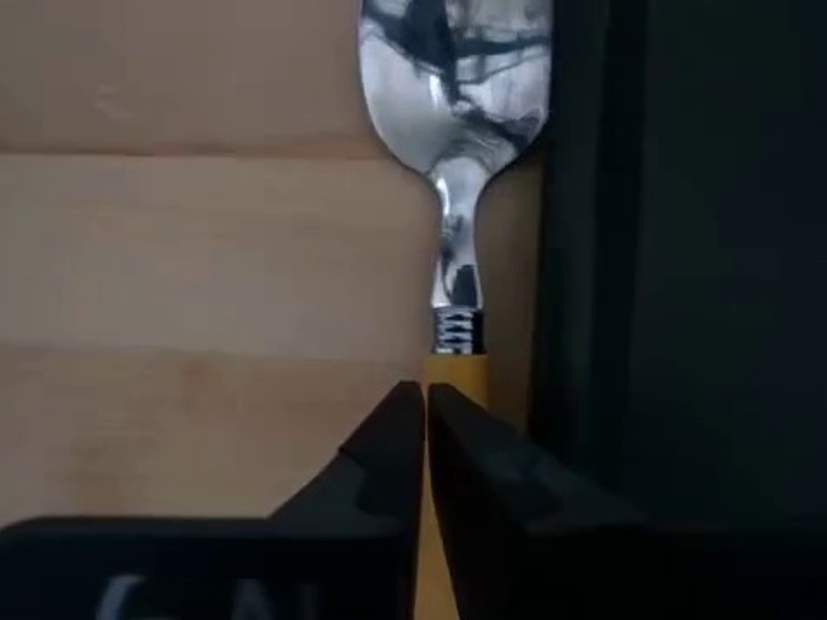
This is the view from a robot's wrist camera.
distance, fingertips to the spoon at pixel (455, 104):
69mm
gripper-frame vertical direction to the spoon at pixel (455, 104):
up
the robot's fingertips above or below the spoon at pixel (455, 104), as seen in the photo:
below
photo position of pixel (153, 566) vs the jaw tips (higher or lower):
lower
